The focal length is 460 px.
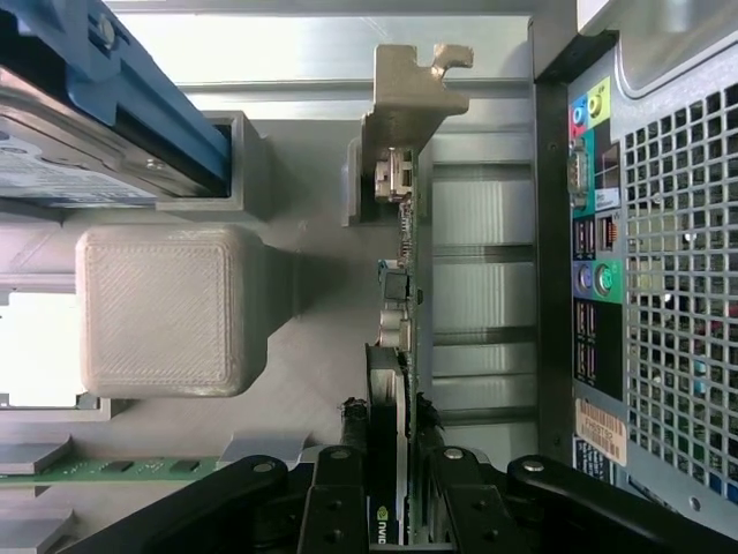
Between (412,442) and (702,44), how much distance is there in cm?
14.1

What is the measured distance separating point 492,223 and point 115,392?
184 millimetres

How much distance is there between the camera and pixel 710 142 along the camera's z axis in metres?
0.12

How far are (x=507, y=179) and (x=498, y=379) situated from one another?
0.10m

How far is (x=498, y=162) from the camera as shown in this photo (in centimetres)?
21.8

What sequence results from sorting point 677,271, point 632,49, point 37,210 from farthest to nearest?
point 37,210, point 632,49, point 677,271

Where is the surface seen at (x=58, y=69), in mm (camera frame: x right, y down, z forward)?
(-53, -36, 76)

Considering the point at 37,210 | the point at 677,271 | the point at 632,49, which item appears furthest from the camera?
the point at 37,210

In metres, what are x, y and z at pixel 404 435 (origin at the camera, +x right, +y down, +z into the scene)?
(0.011, 0.045, 0.134)

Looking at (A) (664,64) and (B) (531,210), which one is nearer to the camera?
(A) (664,64)

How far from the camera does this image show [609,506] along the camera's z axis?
0.09 meters

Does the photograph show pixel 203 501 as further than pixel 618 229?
No

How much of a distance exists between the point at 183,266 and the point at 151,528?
4.6cm

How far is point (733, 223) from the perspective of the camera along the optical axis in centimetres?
11.7

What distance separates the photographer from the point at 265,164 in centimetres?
20.0

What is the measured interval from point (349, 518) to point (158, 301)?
4.9 centimetres

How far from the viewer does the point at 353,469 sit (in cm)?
9.8

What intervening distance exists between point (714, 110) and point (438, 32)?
13.2 centimetres

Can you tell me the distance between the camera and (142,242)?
2.79 inches

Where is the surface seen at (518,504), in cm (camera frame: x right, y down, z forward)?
(3.2, 4.7, 9.5)

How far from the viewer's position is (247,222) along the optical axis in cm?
20.6

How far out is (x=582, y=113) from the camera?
18.8 cm

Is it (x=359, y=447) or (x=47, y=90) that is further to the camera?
(x=359, y=447)
